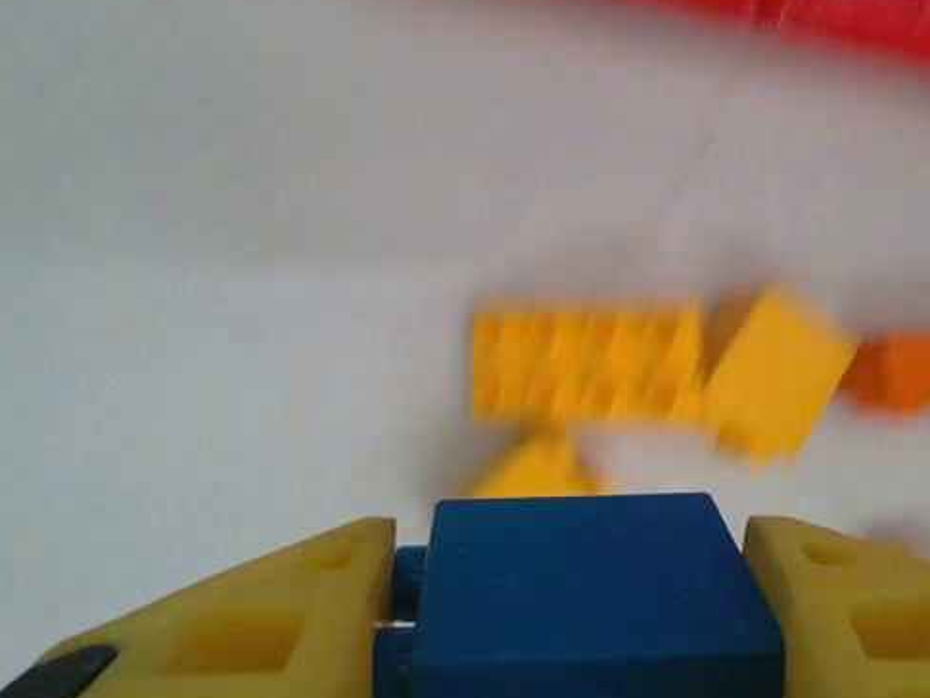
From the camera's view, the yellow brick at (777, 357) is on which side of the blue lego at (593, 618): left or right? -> Right
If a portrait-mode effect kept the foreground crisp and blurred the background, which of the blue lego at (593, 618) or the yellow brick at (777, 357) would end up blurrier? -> The yellow brick
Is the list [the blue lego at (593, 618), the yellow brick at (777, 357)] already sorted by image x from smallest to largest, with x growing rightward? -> Yes
